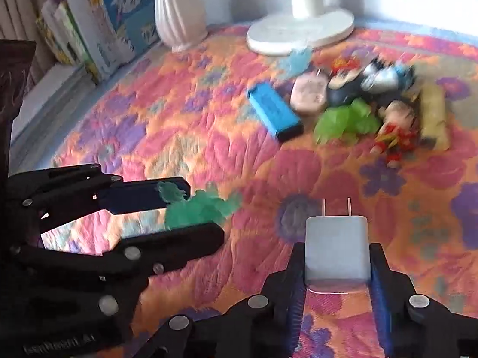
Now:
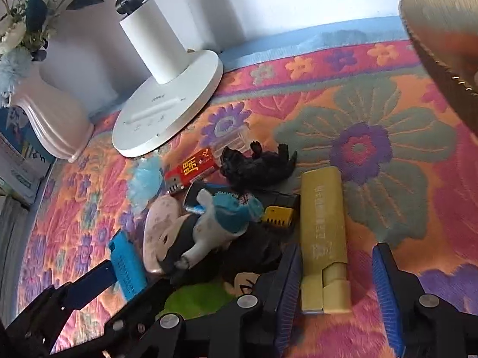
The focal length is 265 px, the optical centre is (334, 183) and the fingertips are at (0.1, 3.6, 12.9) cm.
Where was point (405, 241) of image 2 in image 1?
[476, 128]
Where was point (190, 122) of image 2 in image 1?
[329, 45]
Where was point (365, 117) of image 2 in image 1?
[455, 75]
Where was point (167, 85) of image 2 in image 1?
[304, 20]
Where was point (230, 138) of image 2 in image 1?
[369, 59]
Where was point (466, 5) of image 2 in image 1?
out of view
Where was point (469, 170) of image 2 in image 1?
out of view
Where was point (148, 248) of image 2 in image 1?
[298, 93]
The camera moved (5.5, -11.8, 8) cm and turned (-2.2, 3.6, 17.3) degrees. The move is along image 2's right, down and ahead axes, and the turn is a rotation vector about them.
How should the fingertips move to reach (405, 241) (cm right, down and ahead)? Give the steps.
In image 1: (476, 128)
Lens distortion: too large to triangulate
Depth by eye ≈ 12.9 cm
Right of the camera ≈ 3.6 cm
Down from the camera ≈ 3.0 cm
Offset = (right, down, depth) - fingertips = (3.6, 3.0, 12.9) - (0.1, 3.6, 12.9) = (3.5, -0.6, 0.0) cm
Would the fingertips close on that exact spot? maybe
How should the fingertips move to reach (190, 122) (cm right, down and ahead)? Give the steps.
In image 1: (329, 45)
Lens distortion: too large to triangulate
Depth by eye ≈ 21.7 cm
Right of the camera ≈ -13.4 cm
Down from the camera ≈ -5.7 cm
Offset = (right, down, depth) - fingertips = (-13.4, -5.7, 21.7) - (0.1, 3.6, 12.9) = (-13.5, -9.3, 8.8) cm
Would the fingertips close on that exact spot? no
